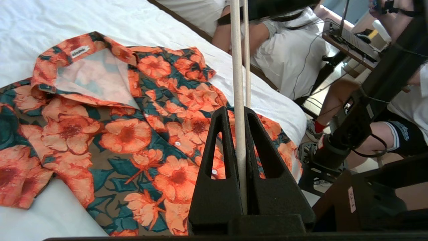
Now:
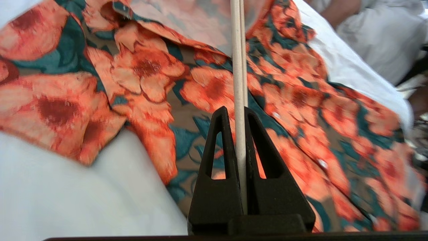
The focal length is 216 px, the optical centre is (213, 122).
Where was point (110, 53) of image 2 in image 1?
[40, 125]
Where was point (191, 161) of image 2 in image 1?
[106, 190]
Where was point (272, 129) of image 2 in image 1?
[172, 155]
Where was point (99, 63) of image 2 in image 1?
[31, 135]
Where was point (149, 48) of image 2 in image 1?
[71, 116]
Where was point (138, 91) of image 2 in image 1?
[65, 149]
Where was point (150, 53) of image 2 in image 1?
[72, 119]
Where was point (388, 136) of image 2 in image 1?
[274, 140]
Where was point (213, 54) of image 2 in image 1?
[125, 108]
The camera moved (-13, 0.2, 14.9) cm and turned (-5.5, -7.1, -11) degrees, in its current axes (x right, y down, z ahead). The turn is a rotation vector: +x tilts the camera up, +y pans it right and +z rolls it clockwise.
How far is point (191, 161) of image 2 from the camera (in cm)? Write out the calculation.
Match in image 1: (106, 190)
Lens distortion: small
Without the rotation = (106, 190) rotated by (5.5, 7.1, 11) degrees = (131, 148)
Parallax in x = 131 - 191 = -60 px
Pixels from centre = 131 - 213 = -82 px
Depth = (focal length * move right - pixels from centre * move ahead) / parallax = (216 * (-13) - (-82) * 14.9) / (-60) = (-2808 - (-1221.8)) / (-60) = -1586.2 / (-60) = 26.4 cm
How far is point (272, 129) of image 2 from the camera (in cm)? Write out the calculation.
Match in image 1: (172, 155)
Lens distortion: small
Without the rotation = (172, 155) rotated by (5.5, 7.1, 11) degrees = (196, 128)
Parallax in x = 196 - 272 = -76 px
Pixels from centre = 196 - 213 = -17 px
Depth = (focal length * move right - pixels from centre * move ahead) / parallax = (216 * (-13) - (-17) * 14.9) / (-76) = (-2808 - (-253.3)) / (-76) = -2554.7 / (-76) = 33.6 cm
